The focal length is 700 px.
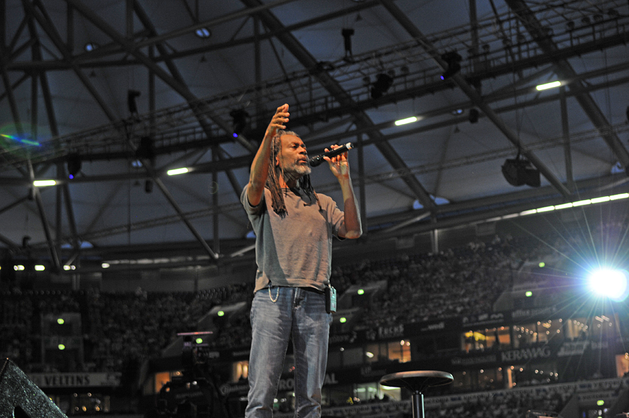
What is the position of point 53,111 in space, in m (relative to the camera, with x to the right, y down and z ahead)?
(-8.24, -3.06, 21.97)

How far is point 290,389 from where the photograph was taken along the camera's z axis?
75.6 ft

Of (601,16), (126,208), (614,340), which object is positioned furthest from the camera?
(126,208)

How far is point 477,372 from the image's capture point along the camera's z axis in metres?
21.0

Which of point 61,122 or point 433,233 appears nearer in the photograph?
point 61,122

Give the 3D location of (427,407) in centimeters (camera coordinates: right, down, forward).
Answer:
(313, 550, 1933)

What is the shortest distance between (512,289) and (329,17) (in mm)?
11135

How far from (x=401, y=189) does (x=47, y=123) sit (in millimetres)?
12549

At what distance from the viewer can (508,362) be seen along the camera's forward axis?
795 inches

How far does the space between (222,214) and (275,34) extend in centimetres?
1237

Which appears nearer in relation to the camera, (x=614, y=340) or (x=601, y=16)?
(x=601, y=16)

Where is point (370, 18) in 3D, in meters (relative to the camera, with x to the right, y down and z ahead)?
(1.40, -4.79, 17.55)

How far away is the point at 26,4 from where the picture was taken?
17.4 meters

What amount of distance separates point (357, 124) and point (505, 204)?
9.21 metres

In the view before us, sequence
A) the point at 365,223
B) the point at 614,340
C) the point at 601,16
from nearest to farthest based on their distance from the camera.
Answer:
the point at 601,16 → the point at 614,340 → the point at 365,223

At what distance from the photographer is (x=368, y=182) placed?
21984 millimetres

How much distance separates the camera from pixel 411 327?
22.8 metres

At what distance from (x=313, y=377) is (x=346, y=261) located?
93.2 feet

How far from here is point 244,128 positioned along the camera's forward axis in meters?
18.6

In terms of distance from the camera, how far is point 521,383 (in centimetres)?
1927

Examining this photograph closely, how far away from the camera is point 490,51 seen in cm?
1500

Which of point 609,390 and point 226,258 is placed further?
point 226,258

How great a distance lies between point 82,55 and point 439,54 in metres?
8.22
